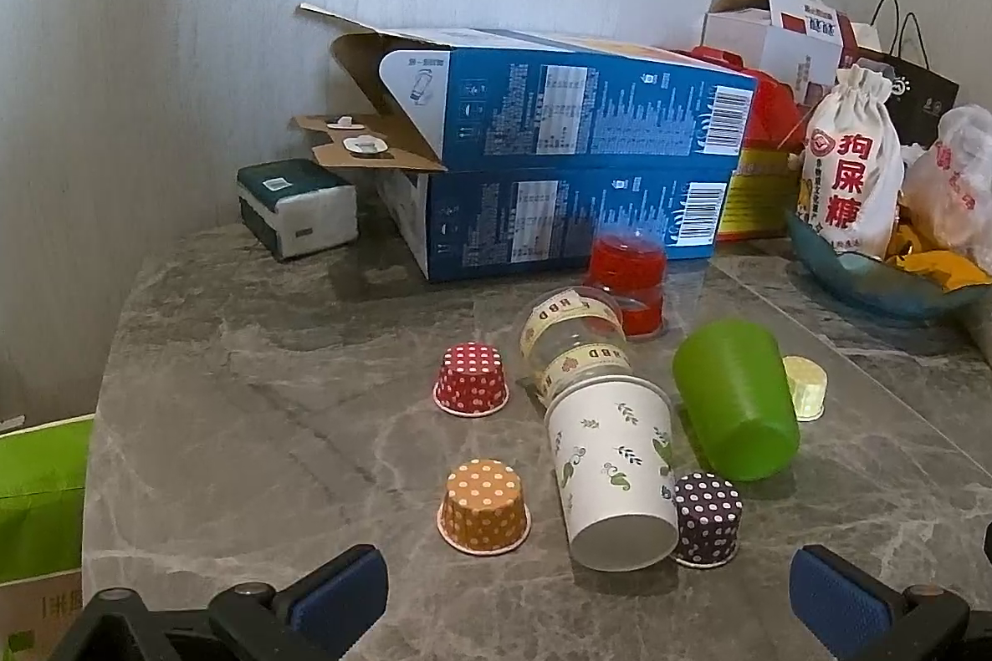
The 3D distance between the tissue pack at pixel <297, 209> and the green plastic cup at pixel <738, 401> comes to 431 mm.
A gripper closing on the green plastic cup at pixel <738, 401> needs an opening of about 67 mm.
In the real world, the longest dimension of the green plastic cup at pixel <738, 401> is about 103 mm.
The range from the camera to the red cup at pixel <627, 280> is 467 mm.
